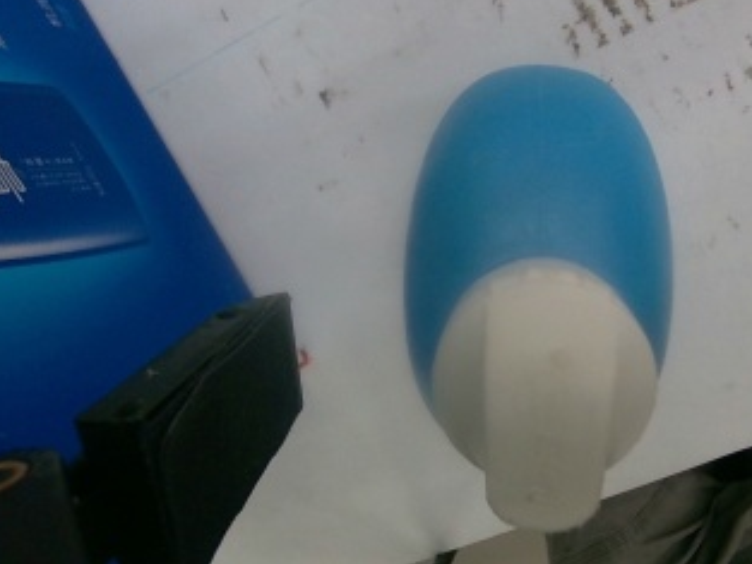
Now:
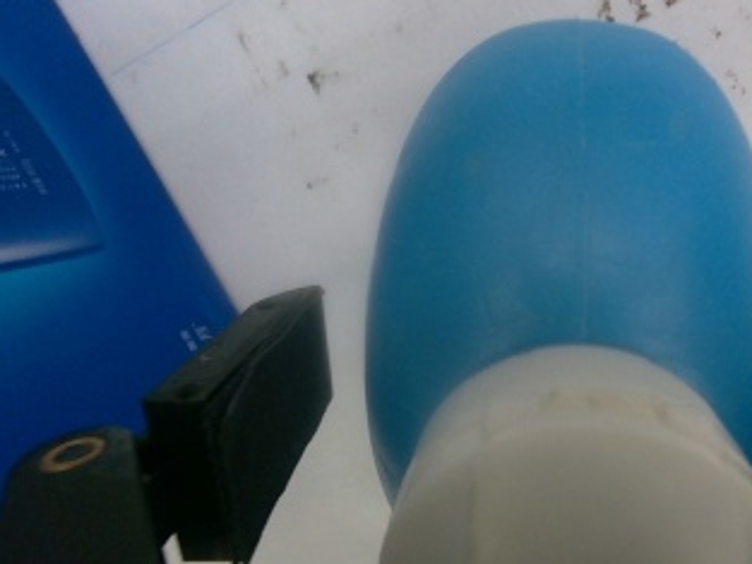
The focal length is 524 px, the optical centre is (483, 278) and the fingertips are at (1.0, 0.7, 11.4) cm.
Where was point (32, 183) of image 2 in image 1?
[94, 186]
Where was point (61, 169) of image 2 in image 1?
[113, 174]
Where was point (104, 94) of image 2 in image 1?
[141, 110]
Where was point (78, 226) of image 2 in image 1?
[128, 223]
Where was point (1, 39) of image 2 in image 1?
[62, 65]
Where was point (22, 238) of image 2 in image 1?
[88, 231]
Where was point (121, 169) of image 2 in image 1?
[157, 174]
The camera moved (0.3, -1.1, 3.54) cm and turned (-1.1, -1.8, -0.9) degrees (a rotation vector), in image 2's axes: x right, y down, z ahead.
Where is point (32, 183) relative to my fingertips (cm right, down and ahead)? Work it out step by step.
In image 1: (94, 186)
Lens distortion: small
Corrected for the turn = (94, 186) rotated by (1.1, 1.8, 0.9) degrees = (119, 172)
Parallax in x = 119 − 32 = 87 px
Pixels from centre = 119 − 483 = -364 px
Depth = (focal length × move right − pixels from centre × move ahead) ÷ parallax = (524 × 0.3 − (-364) × 3.54) ÷ 87 = (157.2 − (-1288.56)) ÷ 87 = 1445.76 ÷ 87 = 16.6 cm
Right of the camera ≈ -14.5 cm
Down from the camera ≈ -3.1 cm
Offset = (right, down, depth) − fingertips = (-14.5, -3.1, 16.6) − (1.0, 0.7, 11.4) = (-15.5, -3.8, 5.2) cm
Between the fingers? no
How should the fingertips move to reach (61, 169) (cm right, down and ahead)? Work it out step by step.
In image 1: (113, 174)
Lens distortion: small
Corrected for the turn = (113, 174) rotated by (1.1, 1.8, 0.9) degrees = (137, 160)
Parallax in x = 137 − 61 = 76 px
Pixels from centre = 137 − 483 = -346 px
Depth = (focal length × move right − pixels from centre × move ahead) ÷ parallax = (524 × 0.3 − (-346) × 3.54) ÷ 76 = (157.2 − (-1224.84)) ÷ 76 = 1382.04 ÷ 76 = 18.2 cm
Right of the camera ≈ -14.9 cm
Down from the camera ≈ -3.9 cm
Offset = (right, down, depth) − fingertips = (-14.9, -3.9, 18.2) − (1.0, 0.7, 11.4) = (-15.9, -4.6, 6.8) cm
Between the fingers? no
